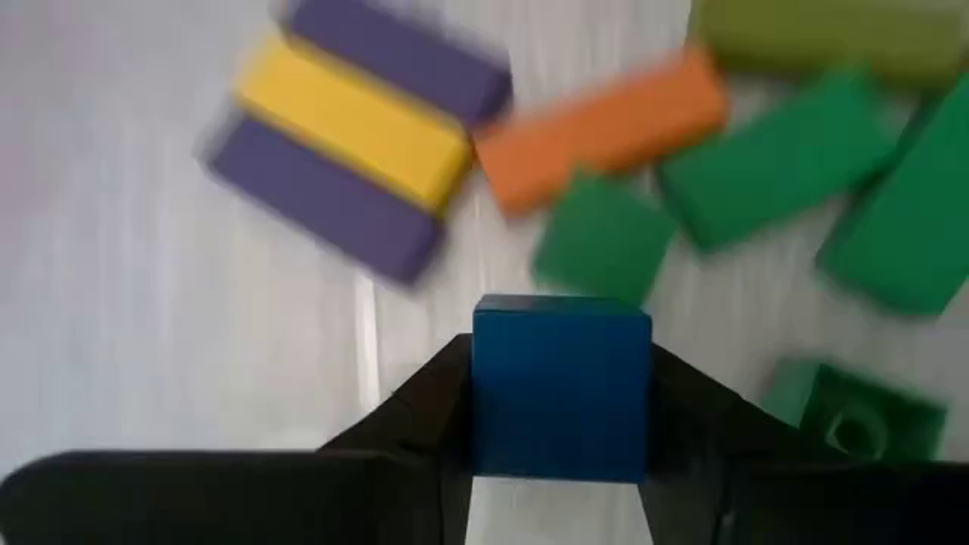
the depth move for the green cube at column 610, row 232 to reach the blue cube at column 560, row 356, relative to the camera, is closer
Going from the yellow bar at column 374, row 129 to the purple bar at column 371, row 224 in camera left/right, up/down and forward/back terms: 0.0 cm left, 2.9 cm down and 0.3 cm back.
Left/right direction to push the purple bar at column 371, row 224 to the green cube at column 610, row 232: right.
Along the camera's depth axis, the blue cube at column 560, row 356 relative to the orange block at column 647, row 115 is closer.
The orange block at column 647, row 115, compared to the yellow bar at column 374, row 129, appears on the right side in the image.
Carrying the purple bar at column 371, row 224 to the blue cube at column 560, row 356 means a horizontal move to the right in the frame.
